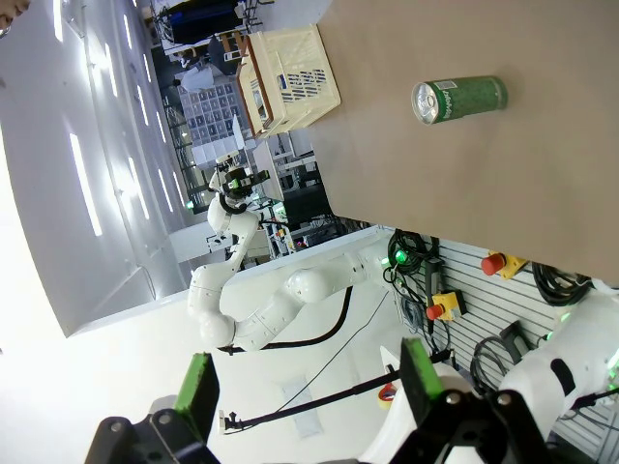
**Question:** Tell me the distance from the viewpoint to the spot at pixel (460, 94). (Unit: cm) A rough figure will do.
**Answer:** 37 cm

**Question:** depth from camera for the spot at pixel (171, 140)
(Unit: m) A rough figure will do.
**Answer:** 5.51 m

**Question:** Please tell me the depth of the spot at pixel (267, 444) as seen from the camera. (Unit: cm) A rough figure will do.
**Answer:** 154 cm

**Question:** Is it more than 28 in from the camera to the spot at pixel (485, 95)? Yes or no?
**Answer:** no

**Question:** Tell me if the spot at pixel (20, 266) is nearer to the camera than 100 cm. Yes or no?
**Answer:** no

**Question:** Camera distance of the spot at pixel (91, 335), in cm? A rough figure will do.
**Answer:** 153 cm

